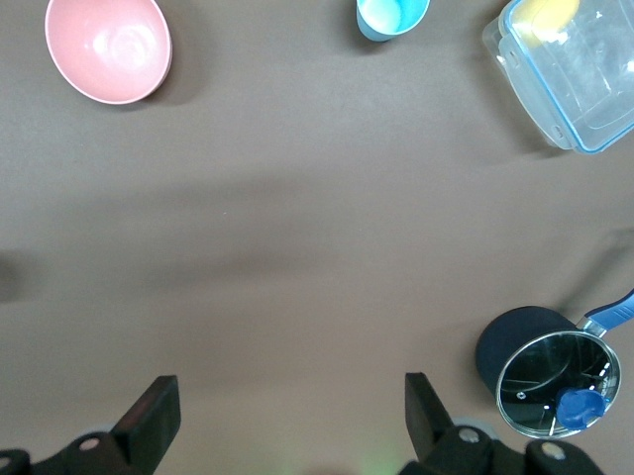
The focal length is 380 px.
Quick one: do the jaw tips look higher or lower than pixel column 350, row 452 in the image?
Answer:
Higher
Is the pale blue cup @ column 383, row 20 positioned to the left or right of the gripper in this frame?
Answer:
Right
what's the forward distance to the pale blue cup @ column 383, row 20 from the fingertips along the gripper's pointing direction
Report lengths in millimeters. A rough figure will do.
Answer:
331mm
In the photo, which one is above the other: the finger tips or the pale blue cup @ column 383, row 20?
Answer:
The pale blue cup @ column 383, row 20
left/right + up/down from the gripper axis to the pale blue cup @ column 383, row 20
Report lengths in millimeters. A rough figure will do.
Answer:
Right: 92mm / up: 288mm
